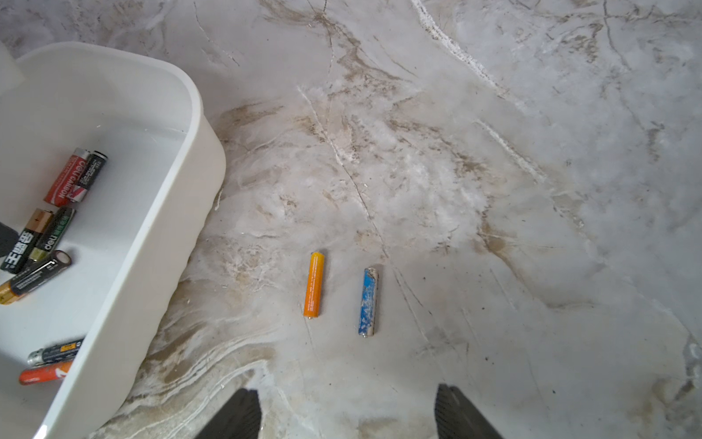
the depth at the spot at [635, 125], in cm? Around 24.1 cm.
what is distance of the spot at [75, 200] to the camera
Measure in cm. Around 24.4 cm.
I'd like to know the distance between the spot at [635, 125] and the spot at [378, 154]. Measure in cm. Around 20.5 cm.
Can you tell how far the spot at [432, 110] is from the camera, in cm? Around 25.8 cm.
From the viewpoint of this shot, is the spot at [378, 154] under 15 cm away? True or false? False.
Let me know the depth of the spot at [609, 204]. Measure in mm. Around 222 mm.
